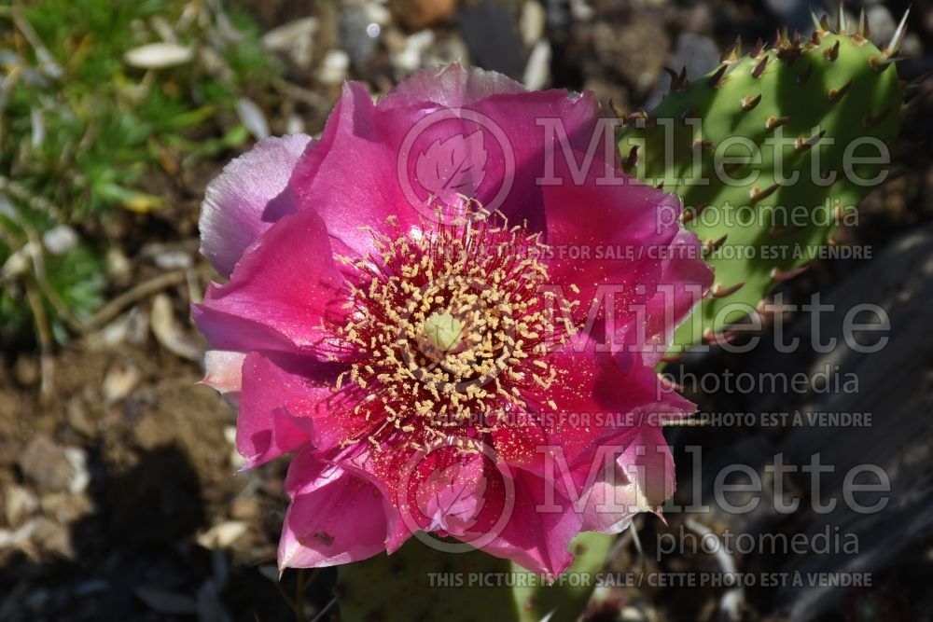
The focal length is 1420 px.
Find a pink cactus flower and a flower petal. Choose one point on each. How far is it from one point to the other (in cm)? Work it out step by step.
Pink cactus flower: pixel (447, 323), depth ~ 23.2 cm
Flower petal: pixel (353, 175), depth ~ 22.1 cm
Difference across the image ~ 2.7 cm
Depth difference = 23.2 - 22.1 = 1.1 cm
Straight-line distance = sqrt(difference across the image**2 + depth difference**2) = sqrt(2.7**2 + 1.1**2) = 2.9 cm
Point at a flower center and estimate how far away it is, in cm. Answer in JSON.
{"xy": [450, 329], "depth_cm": 23.1}
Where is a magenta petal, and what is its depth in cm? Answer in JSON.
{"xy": [448, 87], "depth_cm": 21.3}
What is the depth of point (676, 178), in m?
0.22
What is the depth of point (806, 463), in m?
0.28
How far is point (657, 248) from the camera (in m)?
0.21
